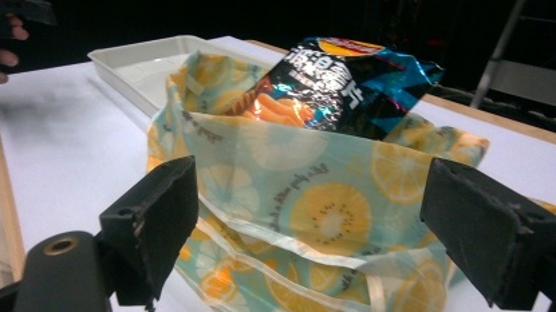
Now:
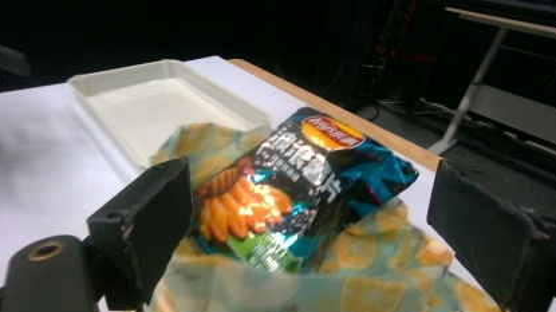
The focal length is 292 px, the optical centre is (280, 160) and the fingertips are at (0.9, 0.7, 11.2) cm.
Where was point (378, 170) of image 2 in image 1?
[400, 80]
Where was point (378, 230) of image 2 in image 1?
[405, 143]
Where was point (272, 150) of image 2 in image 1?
[290, 66]
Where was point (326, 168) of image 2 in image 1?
[346, 74]
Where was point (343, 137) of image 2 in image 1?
[362, 48]
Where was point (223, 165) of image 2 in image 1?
[240, 95]
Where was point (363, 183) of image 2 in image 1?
[386, 97]
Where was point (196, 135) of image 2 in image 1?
[213, 68]
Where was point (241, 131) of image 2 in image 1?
[258, 66]
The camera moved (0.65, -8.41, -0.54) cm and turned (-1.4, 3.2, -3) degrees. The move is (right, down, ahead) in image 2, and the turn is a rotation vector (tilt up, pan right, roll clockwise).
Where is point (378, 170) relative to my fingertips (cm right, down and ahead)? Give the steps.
Same point in image 1: (400, 80)
Lens distortion: small
Without the rotation = (400, 80) rotated by (1.4, -3.2, 3) degrees = (386, 80)
Parallax in y = 80 − 170 = -90 px
Pixels from centre = 80 − 160 = -80 px
Depth = (focal length × move down − pixels from centre × move ahead) ÷ parallax = (292 × (-8.41) − (-80) × (-0.54)) ÷ (-90) = (-2455.72 − 43.2) ÷ (-90) = -2498.92 ÷ (-90) = 27.8 cm
Right of the camera = (x − centre x) × depth ÷ focal length = (378 − 280) × 27.8 ÷ 292 = 9.3 cm
Down from the camera = (y − centre y) × depth ÷ focal length = (170 − 160) × 27.8 ÷ 292 = 1.0 cm
From the fingertips = (right, down, depth) − fingertips = (9.3, 1.0, 27.8) − (0.9, 0.7, 11.2) = (8.4, 0.3, 16.6) cm
If I closed now, would that point be between the fingertips? no
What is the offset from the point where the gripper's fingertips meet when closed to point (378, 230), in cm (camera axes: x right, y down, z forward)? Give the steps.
Same point in image 1: (405, 143)
Lens distortion: small
Without the rotation = (405, 143) rotated by (1.4, -3.2, 3) degrees = (387, 142)
Parallax in y = 142 − 230 = -88 px
Pixels from centre = 142 − 160 = -18 px
Depth = (focal length × move down − pixels from centre × move ahead) ÷ parallax = (292 × (-8.41) − (-18) × (-0.54)) ÷ (-88) = (-2455.72 − 9.72) ÷ (-88) = -2465.44 ÷ (-88) = 28.0 cm
Right of the camera = (x − centre x) × depth ÷ focal length = (378 − 280) × 28.0 ÷ 292 = 9.4 cm
Down from the camera = (y − centre y) × depth ÷ focal length = (230 − 160) × 28.0 ÷ 292 = 6.7 cm
From the fingertips = (right, down, depth) − fingertips = (9.4, 6.7, 28.0) − (0.9, 0.7, 11.2) = (8.5, 6.0, 16.8) cm
If I closed now, would that point be between the fingertips? no
